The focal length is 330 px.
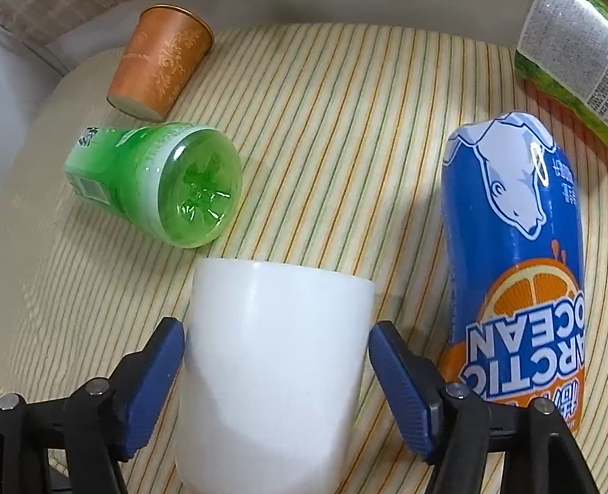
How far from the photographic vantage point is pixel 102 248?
0.215m

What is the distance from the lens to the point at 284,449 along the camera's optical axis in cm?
8.9

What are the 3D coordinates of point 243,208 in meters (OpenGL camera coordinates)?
(-0.036, 0.023, -0.191)

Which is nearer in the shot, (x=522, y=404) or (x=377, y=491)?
(x=522, y=404)

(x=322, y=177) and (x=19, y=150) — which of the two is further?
(x=19, y=150)

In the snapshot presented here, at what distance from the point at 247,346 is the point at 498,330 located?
81mm

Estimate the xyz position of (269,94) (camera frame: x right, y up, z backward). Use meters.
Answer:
(-0.023, 0.107, -0.211)

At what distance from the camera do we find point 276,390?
92 mm

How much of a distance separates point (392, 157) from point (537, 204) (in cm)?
9.8

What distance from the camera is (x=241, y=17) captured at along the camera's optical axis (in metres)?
0.246

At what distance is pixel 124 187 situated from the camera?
0.143 metres

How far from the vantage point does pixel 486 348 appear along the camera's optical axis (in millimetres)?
93

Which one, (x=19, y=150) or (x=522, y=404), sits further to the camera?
(x=19, y=150)

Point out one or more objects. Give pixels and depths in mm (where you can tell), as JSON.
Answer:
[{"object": "green bottle", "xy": [159, 185], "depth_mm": 134}, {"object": "white cup", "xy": [271, 377], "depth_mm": 92}, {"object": "orange paper cup", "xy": [159, 63], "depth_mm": 197}, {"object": "blue Arctic Ocean bottle", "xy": [521, 260], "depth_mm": 91}, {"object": "green-labelled bottle", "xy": [595, 63]}]

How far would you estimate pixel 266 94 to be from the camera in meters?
0.212

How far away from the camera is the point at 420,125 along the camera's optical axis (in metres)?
0.177

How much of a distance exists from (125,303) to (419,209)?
0.634ft

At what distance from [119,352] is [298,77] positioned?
0.227 meters
